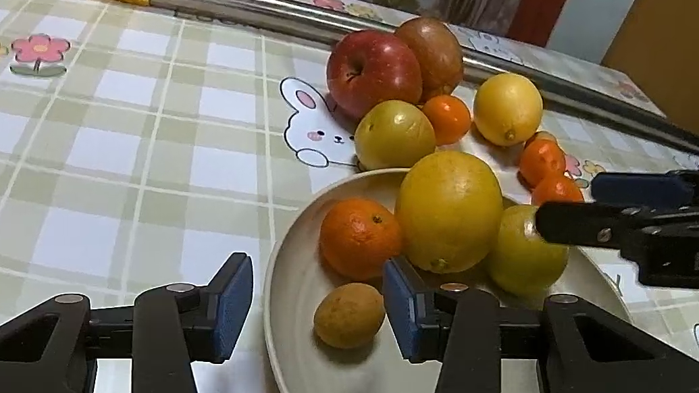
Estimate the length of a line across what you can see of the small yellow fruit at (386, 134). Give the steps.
Real size ~ 4.7 cm
Edges: (354, 137), (434, 131)
Size in the image = sqrt((434 - 354)**2 + (137 - 131)**2) = 80 px
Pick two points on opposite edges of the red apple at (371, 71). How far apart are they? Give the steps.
Real size ~ 6.1 cm
Edges: (327, 84), (417, 59)
Size in the image = sqrt((417 - 327)**2 + (84 - 59)**2) = 93 px
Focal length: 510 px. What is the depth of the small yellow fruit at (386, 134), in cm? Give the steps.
Depth = focal length * real size / size in the image = 510 * 4.7 / 80 = 30.0 cm
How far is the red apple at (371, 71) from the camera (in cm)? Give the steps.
Depth = focal length * real size / size in the image = 510 * 6.1 / 93 = 33.5 cm
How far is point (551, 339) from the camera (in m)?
0.080
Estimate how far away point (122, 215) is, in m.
0.223
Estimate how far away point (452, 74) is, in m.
0.360
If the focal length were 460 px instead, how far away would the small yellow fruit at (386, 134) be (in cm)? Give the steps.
Depth = focal length * real size / size in the image = 460 * 4.7 / 80 = 27.0 cm
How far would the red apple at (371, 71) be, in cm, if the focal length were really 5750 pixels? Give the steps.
Depth = focal length * real size / size in the image = 5750 * 6.1 / 93 = 377.2 cm
